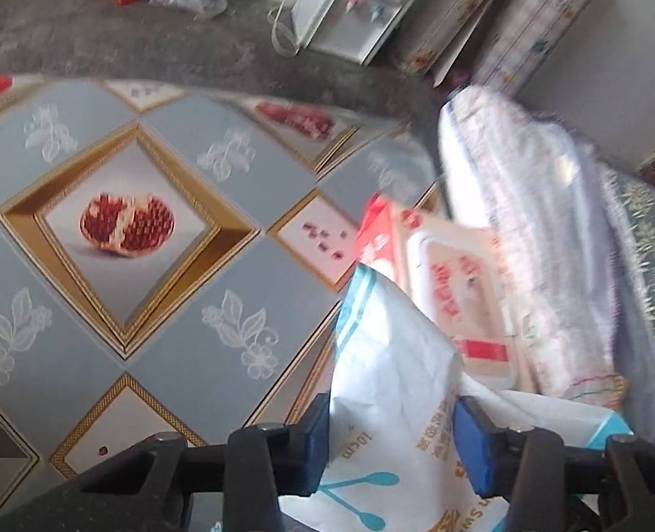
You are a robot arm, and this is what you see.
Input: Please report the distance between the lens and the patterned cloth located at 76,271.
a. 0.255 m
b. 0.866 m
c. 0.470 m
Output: a. 0.255 m
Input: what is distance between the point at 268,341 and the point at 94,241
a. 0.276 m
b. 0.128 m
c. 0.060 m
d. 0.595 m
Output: b. 0.128 m
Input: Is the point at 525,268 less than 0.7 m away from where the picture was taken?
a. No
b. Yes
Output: b. Yes
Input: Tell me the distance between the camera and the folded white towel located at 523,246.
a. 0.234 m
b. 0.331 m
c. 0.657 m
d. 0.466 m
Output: b. 0.331 m
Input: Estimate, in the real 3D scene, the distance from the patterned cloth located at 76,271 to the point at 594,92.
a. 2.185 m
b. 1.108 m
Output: a. 2.185 m
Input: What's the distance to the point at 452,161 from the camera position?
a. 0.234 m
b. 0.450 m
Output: b. 0.450 m
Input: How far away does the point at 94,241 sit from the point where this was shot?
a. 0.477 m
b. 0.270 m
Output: b. 0.270 m
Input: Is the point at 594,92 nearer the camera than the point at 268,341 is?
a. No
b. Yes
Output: a. No
